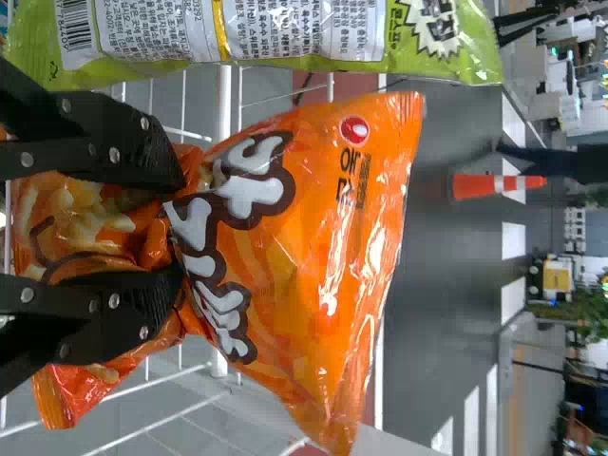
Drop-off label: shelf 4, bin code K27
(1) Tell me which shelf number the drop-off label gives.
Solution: Shelf 4
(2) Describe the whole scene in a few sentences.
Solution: Black gripper fingers reach in from the left over shiny orange snack bags with Korean lettering, with a green bag along the top edge. The bags are on a white wire rack. Beyond it, turned sideways in the view, are a grey floor or road surface, an orange-and-white cone and a blurry background.
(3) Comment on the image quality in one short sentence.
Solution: The bags in front are fairly clear and shiny with glare, while the background is blurry.
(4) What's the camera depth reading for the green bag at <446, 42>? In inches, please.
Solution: Maybe 6.9 in.
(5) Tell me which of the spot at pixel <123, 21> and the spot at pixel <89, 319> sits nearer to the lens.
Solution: The spot at pixel <89, 319> is in front.
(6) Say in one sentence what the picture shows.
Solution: A black gripper is at an orange snack bag with Korean writing on a white wire rack, with a green bag next to it.
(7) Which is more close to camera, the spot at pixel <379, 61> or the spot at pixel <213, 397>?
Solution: The spot at pixel <379, 61> is closer to the camera.
